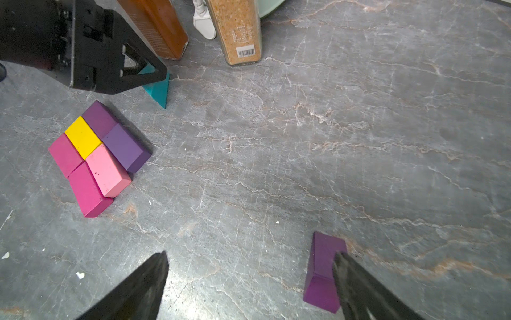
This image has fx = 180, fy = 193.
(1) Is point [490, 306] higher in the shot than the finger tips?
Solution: no
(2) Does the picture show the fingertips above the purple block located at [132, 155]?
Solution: no
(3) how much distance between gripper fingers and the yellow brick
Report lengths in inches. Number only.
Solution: 10.6
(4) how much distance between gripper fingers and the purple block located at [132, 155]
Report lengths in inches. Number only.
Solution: 7.8
